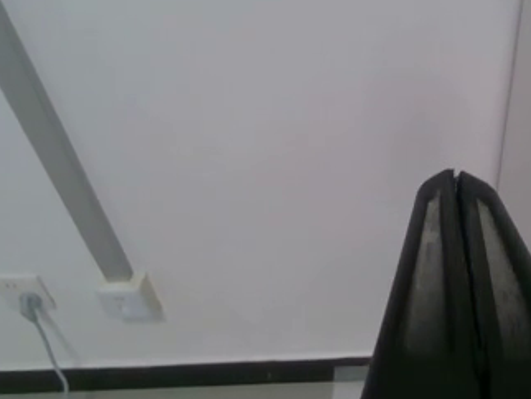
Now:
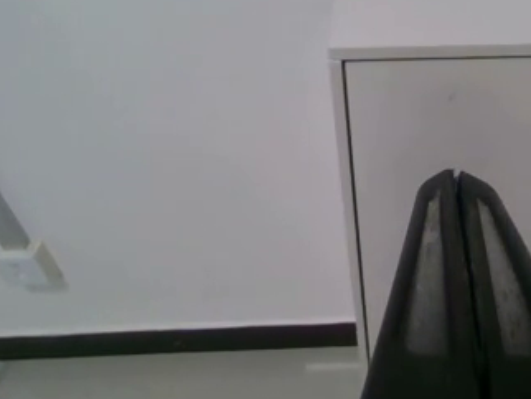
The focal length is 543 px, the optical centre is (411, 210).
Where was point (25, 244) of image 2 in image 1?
[128, 276]
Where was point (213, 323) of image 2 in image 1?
[312, 355]
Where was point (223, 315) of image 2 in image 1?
[324, 347]
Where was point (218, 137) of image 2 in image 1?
[351, 167]
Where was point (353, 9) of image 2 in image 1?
out of view
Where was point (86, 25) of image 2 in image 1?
[229, 50]
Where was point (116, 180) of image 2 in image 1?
[235, 211]
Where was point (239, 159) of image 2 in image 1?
[370, 189]
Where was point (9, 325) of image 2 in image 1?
[100, 356]
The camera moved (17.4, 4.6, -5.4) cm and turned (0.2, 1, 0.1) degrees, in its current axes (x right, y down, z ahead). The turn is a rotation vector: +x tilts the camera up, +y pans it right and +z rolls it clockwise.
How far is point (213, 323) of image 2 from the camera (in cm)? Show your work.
Same point in image 1: (312, 355)
Lens distortion: small
Without the rotation = (312, 355) rotated by (-0.2, -1, -0.1) degrees = (302, 358)
Parallax in x = 302 − 213 = 89 px
Pixels from centre = 302 − 411 = -109 px
Depth = (focal length × move right − pixels from centre × move ahead) ÷ parallax = (543 × 17.4 − (-109) × (-5.4)) ÷ 89 = (9448.2 − 588.6) ÷ 89 = 8859.6 ÷ 89 = 99.5 cm
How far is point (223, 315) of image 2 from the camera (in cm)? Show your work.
Same point in image 1: (324, 347)
Lens distortion: small
Without the rotation = (324, 347) rotated by (-0.2, -1, -0.1) degrees = (314, 350)
Parallax in x = 314 − 223 = 91 px
Pixels from centre = 314 − 411 = -97 px
Depth = (focal length × move right − pixels from centre × move ahead) ÷ parallax = (543 × 17.4 − (-97) × (-5.4)) ÷ 91 = (9448.2 − 523.8) ÷ 91 = 8924.4 ÷ 91 = 98.1 cm
